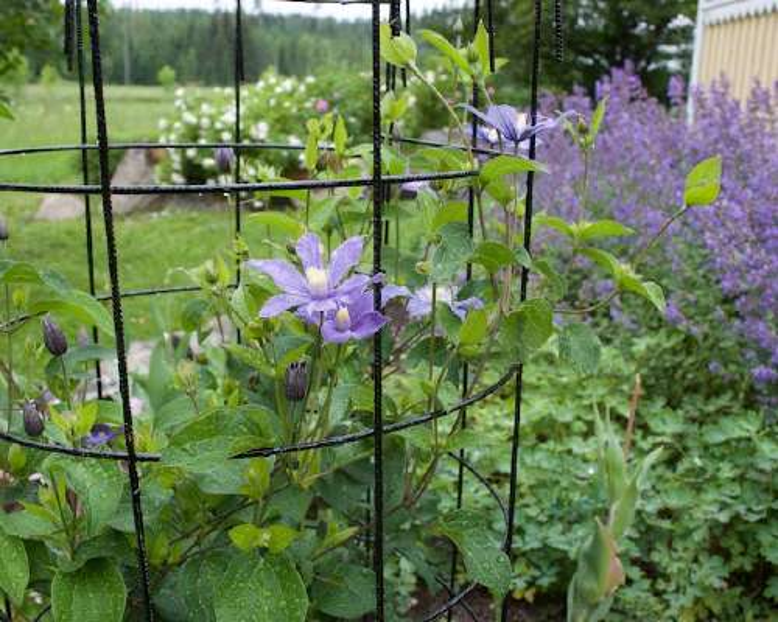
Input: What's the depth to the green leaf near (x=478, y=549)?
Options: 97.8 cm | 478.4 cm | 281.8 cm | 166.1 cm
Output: 97.8 cm
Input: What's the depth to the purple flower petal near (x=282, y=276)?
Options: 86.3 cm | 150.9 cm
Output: 86.3 cm
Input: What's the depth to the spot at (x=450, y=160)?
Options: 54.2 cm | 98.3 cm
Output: 98.3 cm
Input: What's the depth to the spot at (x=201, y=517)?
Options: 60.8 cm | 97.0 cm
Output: 97.0 cm
